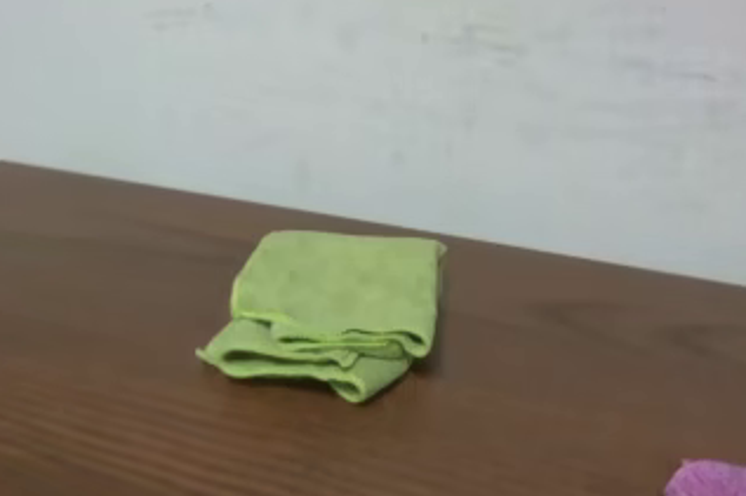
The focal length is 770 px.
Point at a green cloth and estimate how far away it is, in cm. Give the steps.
Position in the image: (335, 292)
Opposite edges: (232, 303), (433, 324)
Apparent size = sqrt((433 - 232)^2 + (324 - 303)^2) = 202 px
Real size: about 11.6 cm
Distance from the camera = focal length * real size / apparent size = 770 * 11.6 / 202 = 44.2 cm
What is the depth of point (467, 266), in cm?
58.1
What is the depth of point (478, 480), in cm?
37.6
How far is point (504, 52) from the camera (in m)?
0.58
